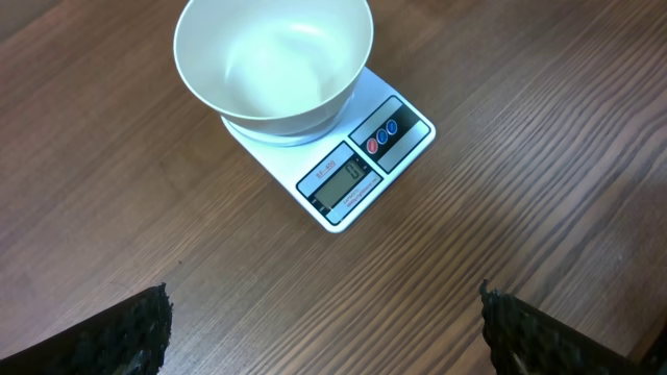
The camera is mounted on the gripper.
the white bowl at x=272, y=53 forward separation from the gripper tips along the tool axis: 29.8 cm
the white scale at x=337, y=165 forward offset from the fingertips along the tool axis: 23.4 cm
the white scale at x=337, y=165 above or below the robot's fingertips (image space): Above
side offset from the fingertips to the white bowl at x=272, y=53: Left 6.3 cm
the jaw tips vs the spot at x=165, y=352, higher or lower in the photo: Higher
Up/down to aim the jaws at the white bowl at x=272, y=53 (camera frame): Up
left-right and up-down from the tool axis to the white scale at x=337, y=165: Right 0.3 cm / down 5.2 cm
